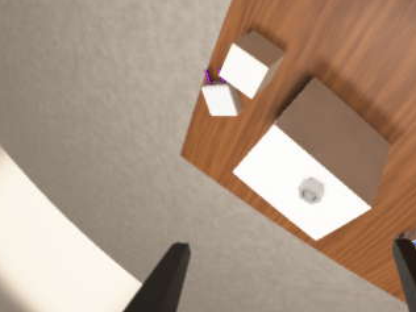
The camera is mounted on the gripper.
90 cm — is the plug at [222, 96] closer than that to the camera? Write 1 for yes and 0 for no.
1
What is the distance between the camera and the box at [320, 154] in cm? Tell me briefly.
About 26.5 cm from the camera.
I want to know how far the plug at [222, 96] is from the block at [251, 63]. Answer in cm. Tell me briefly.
Just about 8.5 cm.
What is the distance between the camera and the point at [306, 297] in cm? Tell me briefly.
Depth: 239.6 cm.
